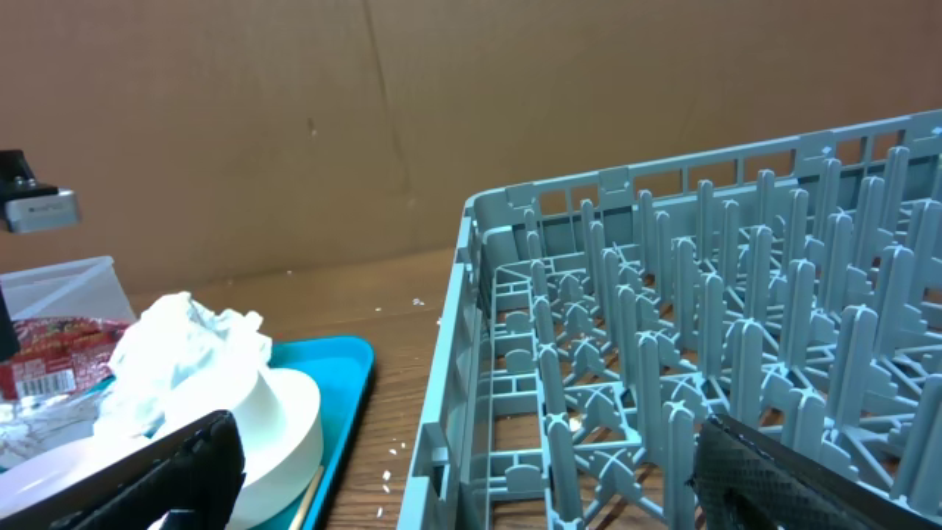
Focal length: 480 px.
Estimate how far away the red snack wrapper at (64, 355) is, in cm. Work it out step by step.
Physical size ~ 5.9 cm
Opposite edges: (64, 318), (64, 393)
Apparent size = 393 - 318 = 75 px
Depth = focal length * physical size / apparent size = 480 * 5.9 / 75 = 37.8 cm
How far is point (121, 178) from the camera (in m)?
0.66
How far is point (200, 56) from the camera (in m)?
0.57
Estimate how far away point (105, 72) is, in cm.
59.1
